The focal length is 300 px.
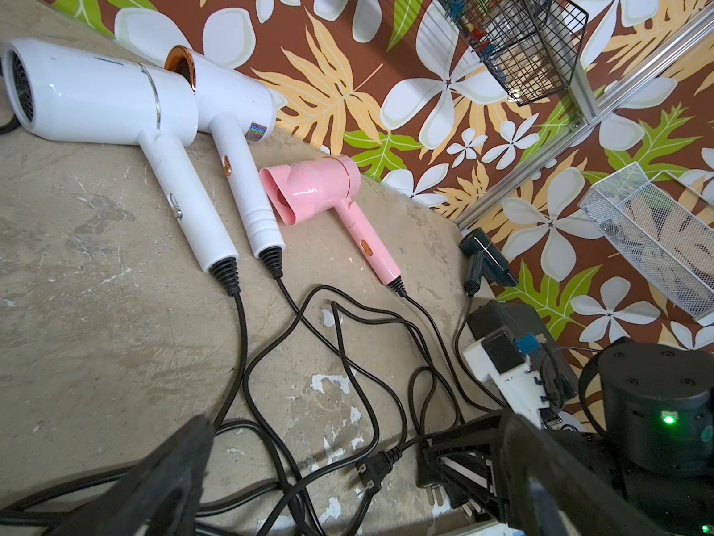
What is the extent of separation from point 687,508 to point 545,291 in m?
0.600

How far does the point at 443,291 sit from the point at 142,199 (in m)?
0.482

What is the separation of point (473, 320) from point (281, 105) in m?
0.499

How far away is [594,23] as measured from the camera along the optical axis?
0.544 metres

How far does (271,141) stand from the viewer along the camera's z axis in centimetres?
46.7

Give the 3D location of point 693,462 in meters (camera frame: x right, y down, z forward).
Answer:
(0.208, 0.112, 0.183)

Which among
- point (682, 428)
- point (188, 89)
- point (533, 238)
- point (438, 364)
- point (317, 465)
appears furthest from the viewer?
point (533, 238)

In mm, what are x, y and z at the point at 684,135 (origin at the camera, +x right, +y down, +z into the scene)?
(661, -251, 588)

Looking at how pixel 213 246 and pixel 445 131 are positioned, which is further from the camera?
pixel 445 131

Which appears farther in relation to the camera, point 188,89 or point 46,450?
point 188,89

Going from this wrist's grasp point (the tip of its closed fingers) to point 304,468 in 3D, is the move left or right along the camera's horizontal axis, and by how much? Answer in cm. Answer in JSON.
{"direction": "left", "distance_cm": 4.4}

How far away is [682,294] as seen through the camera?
46.7cm

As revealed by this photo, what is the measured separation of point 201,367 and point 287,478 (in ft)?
0.336

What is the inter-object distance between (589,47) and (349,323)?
70.1 centimetres

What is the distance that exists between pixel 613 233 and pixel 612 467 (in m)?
0.492

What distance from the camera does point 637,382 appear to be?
0.641 ft

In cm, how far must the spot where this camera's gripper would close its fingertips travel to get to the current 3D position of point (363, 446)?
22.1

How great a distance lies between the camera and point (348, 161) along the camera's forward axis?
439 millimetres

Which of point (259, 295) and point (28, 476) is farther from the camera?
point (259, 295)

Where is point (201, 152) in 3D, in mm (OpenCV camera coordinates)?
(-180, -125, 349)

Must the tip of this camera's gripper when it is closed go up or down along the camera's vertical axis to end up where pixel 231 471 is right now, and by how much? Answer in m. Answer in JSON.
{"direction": "down", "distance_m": 0.083}

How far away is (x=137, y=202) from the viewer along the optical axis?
271 millimetres

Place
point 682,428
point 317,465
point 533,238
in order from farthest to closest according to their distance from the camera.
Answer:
point 533,238 → point 317,465 → point 682,428

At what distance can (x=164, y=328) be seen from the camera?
0.762 ft

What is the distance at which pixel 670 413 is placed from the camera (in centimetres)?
17.7

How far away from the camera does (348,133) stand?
598mm

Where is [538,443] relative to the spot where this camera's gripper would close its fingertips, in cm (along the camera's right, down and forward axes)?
(4.7, -0.5, -1.6)
